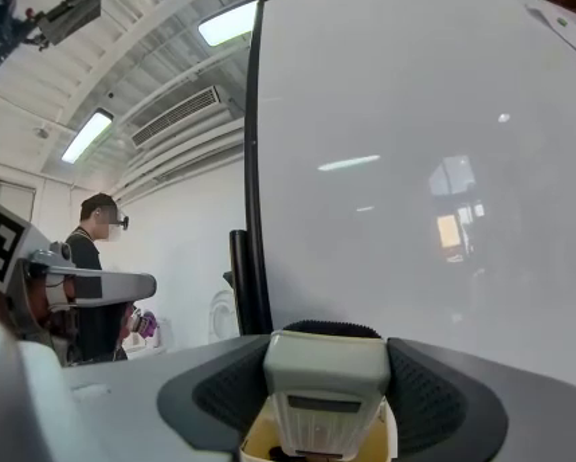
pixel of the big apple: not in frame
whiteboard pixel: (x=473, y=195)
